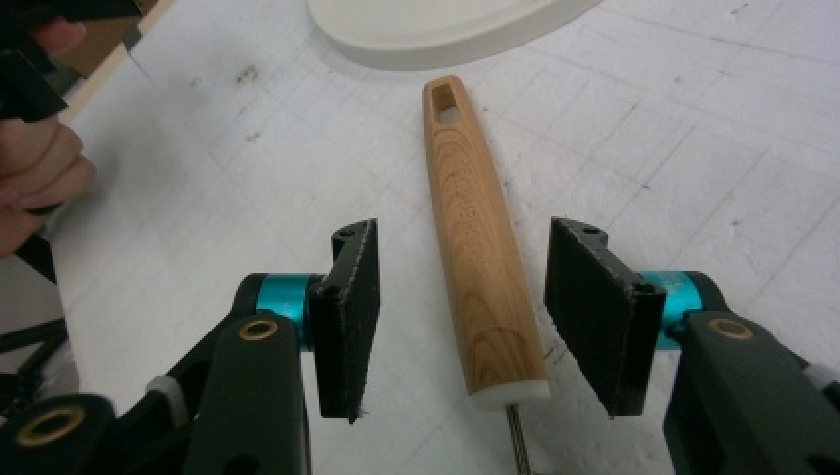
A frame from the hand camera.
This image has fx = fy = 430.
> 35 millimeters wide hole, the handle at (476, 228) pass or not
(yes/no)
yes
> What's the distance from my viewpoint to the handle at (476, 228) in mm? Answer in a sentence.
From where the picture was taken, the handle at (476, 228) is about 135 millimeters away.
